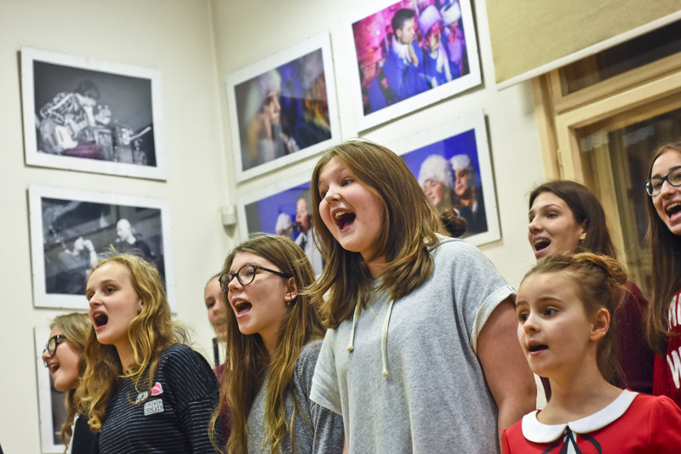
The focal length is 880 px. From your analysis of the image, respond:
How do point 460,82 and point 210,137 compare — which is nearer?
point 460,82

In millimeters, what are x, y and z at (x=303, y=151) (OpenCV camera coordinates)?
(-326, -664, 7734)

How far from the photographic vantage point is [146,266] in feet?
15.1

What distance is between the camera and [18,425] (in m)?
6.82

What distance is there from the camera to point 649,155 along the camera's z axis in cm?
541

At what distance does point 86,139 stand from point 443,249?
18.6ft

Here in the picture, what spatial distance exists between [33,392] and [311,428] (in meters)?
4.19

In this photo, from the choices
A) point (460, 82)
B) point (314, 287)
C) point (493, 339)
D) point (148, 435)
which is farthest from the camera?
point (460, 82)

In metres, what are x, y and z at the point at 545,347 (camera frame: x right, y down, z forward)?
(0.59, 0.35, 2.54)

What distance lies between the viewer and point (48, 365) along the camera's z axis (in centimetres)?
559

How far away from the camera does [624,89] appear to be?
5.54m

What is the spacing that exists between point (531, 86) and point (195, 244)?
3607mm

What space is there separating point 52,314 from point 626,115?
4697mm

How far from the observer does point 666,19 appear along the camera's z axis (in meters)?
5.12

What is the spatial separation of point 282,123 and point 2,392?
327 cm

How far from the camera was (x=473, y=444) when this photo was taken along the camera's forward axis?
2512mm

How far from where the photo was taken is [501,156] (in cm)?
627

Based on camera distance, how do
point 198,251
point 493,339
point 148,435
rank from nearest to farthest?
1. point 493,339
2. point 148,435
3. point 198,251

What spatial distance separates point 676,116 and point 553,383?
3.31m

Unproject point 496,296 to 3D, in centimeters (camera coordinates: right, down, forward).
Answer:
(46, 20, 258)

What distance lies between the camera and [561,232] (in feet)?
12.4

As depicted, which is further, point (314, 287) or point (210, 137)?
point (210, 137)

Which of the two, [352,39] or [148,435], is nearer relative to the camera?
[148,435]
